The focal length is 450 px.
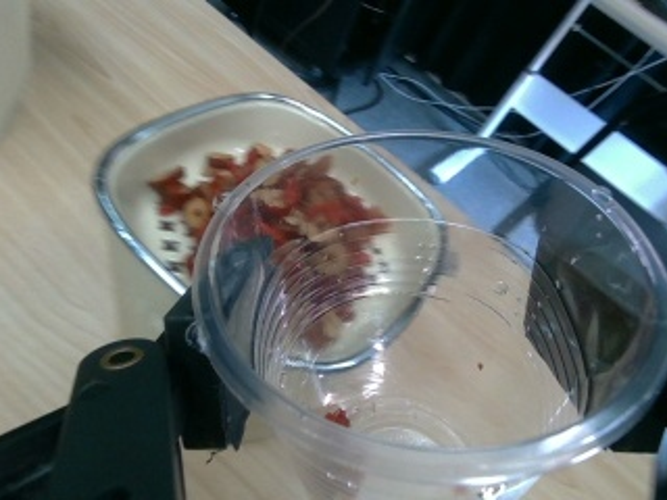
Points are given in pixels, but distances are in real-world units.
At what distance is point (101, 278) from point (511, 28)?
200.2 cm

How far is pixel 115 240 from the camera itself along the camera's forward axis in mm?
171

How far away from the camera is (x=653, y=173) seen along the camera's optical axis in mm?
1484

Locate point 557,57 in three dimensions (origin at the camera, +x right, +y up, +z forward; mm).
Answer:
(822, 707, 1609)

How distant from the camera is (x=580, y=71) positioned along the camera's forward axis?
166.9 cm

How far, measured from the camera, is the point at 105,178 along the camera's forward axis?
0.582 feet

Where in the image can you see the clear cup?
[438, 336]

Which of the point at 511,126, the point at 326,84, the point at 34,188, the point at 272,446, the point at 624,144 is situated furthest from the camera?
the point at 511,126

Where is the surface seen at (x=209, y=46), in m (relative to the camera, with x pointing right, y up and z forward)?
(-0.134, 0.221, 0.498)

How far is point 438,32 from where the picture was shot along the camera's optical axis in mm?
2006

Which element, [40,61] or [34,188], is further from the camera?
[40,61]

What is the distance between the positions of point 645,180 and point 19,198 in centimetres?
177.2

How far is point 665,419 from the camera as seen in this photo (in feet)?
0.231

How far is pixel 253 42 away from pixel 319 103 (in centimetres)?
11.3

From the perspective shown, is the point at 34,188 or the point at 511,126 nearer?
the point at 34,188

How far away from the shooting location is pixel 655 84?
5.036 ft

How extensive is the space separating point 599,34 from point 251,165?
1.788 m

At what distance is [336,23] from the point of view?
1479 mm
